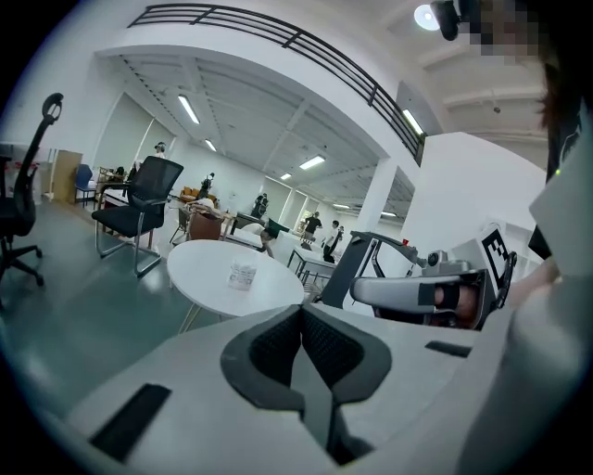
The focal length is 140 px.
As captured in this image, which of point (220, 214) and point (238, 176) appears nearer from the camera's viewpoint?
point (220, 214)

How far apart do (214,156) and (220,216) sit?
5.277 m

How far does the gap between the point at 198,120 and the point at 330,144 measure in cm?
328.3

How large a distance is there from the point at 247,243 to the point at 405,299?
1516 mm

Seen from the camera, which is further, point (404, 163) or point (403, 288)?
point (404, 163)

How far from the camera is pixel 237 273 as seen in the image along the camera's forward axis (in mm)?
347

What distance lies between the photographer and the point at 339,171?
12.155ft

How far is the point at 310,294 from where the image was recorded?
78.73 inches

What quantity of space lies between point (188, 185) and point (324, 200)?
5535mm

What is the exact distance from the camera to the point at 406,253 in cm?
108.4

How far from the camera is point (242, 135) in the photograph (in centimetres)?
351.0

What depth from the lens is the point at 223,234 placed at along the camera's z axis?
4.136 ft

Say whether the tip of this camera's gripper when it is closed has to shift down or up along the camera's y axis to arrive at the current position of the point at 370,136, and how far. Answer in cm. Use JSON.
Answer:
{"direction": "up", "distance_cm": 145.5}

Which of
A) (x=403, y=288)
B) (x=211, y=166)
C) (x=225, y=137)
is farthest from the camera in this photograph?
(x=211, y=166)

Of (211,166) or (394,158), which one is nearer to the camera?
(394,158)

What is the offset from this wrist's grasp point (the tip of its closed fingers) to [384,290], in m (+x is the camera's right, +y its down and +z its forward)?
(0.071, -0.003, 0.002)

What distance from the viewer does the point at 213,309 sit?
0.252m

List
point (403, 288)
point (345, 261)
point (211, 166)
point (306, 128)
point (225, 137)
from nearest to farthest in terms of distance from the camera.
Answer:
point (403, 288)
point (345, 261)
point (306, 128)
point (225, 137)
point (211, 166)

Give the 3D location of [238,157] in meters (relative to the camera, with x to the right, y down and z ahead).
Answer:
(-2.348, -3.096, 4.886)

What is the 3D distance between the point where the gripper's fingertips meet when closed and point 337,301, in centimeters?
147.5

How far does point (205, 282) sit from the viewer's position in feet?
1.060

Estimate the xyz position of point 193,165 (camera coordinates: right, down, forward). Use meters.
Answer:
(-4.164, -2.781, 4.470)

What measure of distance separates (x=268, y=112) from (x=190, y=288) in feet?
10.458

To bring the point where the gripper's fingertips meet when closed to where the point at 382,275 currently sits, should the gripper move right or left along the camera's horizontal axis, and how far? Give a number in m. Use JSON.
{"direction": "right", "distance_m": 0.739}

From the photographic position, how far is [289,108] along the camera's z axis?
190.3 centimetres

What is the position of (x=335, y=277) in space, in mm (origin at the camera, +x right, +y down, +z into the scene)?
(427, 478, 1515)

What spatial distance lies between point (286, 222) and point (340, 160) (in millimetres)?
2931
